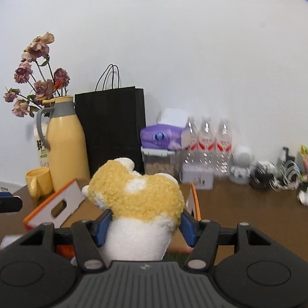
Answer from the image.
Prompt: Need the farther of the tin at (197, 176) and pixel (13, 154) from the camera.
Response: Pixel (13, 154) is deeper.

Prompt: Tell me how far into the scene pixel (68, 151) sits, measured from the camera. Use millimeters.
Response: Somewhere near 497 millimeters.

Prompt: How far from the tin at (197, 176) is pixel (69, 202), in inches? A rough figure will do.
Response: The distance is about 15 inches.

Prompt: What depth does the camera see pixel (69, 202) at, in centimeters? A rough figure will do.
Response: Somewhere near 41 centimeters.

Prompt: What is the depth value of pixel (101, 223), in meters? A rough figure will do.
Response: Looks like 0.10 meters.

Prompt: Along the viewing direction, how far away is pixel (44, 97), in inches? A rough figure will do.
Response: Estimated at 20 inches.

